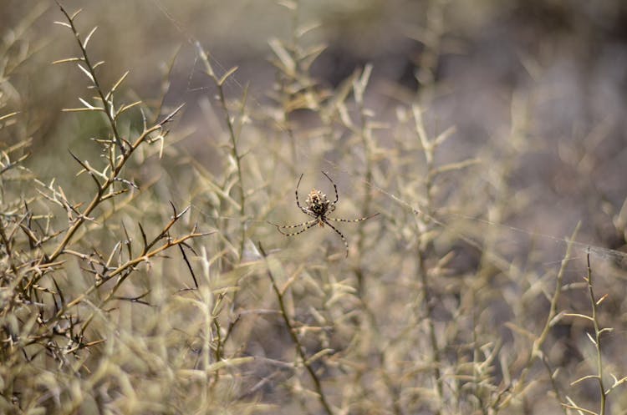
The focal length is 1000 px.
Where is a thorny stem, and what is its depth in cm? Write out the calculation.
Location: (422, 259)
Endpoints: (417, 111), (437, 412)
Span in pixels = √((437 − 417)² + (412 − 111)²) = 302 px
Actual span ≈ 17.0 cm
Depth = focal length × actual span ÷ span in pixels = 1000 × 17.0 ÷ 302 = 56.3 cm
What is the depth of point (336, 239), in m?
0.620
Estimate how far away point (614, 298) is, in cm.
62.3
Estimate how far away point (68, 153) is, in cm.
76.5
